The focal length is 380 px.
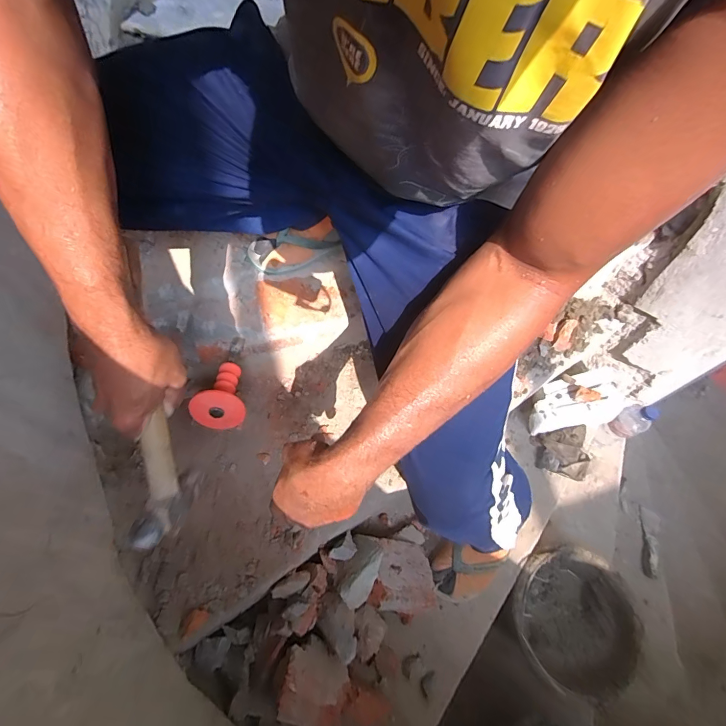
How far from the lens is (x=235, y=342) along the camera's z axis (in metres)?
0.663

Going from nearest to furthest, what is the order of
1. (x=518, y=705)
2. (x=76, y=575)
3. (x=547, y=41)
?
(x=547, y=41) < (x=76, y=575) < (x=518, y=705)

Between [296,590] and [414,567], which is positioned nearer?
[296,590]

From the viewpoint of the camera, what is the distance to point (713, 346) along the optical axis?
79.7 centimetres

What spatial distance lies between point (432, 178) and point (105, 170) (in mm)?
247

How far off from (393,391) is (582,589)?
832 millimetres

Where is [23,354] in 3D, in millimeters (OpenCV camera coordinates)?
(-400, -11, 436)

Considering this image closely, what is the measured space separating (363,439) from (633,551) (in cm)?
122.3

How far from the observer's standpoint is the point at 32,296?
1.532ft

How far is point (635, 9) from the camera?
141 millimetres

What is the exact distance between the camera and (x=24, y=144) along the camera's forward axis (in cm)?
22.9

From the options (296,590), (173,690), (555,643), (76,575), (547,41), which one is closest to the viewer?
(547,41)

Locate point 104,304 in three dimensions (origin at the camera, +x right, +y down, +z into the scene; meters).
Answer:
(-0.206, -0.047, 0.295)

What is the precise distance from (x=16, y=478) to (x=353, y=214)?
448mm

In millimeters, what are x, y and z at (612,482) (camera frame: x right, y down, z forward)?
(664, 314, 1043)

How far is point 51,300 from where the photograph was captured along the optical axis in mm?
506

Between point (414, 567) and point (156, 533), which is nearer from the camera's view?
point (156, 533)

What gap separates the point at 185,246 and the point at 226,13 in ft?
1.610

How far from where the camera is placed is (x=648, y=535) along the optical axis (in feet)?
3.733

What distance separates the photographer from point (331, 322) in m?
0.688

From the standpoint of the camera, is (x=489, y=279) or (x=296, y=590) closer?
(x=489, y=279)

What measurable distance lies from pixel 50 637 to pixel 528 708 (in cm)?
73.7

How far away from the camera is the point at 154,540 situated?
1.208ft
